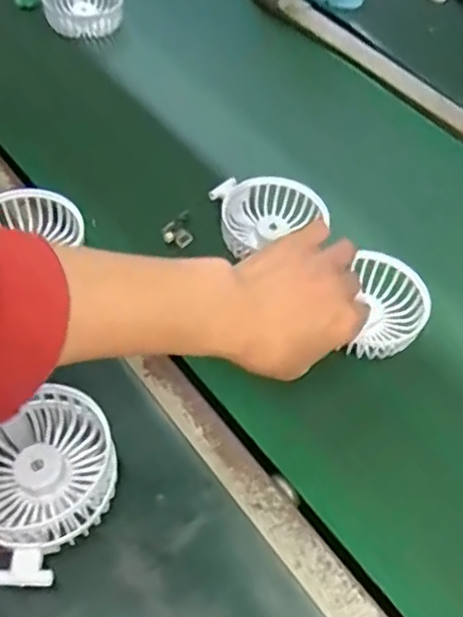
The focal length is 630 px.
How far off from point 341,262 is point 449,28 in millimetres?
616

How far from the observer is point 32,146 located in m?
1.121

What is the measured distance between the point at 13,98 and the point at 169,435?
742 mm

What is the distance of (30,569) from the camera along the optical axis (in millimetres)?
337

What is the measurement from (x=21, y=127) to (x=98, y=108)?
0.433 feet

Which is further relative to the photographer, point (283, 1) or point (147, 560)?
point (283, 1)

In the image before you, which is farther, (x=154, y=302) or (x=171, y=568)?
(x=171, y=568)

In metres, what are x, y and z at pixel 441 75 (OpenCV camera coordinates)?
(0.300, -0.331, 0.909)

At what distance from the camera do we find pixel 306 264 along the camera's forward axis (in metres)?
0.390

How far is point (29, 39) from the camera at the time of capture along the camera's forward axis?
0.821m

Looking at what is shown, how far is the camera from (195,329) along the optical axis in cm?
31.9

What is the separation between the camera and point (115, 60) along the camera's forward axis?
1003 mm

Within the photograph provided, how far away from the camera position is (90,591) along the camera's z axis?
35.5 centimetres

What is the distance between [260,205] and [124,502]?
0.925 ft

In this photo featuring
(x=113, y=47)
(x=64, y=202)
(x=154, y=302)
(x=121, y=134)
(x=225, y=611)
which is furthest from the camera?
(x=121, y=134)

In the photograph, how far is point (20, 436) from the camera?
1.285 feet

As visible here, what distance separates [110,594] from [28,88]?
2.675 feet

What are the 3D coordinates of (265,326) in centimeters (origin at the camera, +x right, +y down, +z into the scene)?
(1.9, 1.0, 34.9)

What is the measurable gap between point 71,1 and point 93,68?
25.7cm

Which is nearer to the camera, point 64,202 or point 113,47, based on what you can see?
point 64,202

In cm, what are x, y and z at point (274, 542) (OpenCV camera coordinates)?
(2.6, 14.4, 38.5)

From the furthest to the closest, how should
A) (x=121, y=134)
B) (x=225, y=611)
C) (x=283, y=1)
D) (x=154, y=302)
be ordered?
(x=121, y=134), (x=283, y=1), (x=225, y=611), (x=154, y=302)

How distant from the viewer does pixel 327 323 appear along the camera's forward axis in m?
0.376
